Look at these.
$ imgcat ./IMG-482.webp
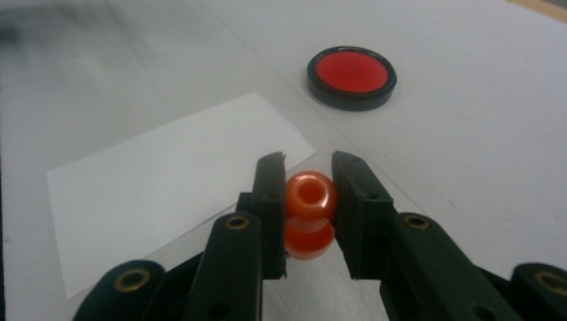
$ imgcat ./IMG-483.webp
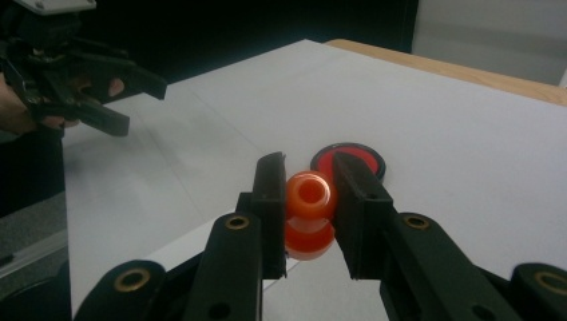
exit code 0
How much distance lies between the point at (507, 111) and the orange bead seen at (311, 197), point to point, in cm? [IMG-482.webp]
~21.0 cm.
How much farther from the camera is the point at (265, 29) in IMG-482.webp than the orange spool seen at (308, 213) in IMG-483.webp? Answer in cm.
20.5 cm.
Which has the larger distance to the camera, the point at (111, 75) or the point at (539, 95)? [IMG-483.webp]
The point at (539, 95).
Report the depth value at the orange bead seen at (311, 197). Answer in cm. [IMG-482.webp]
~8.9 cm.
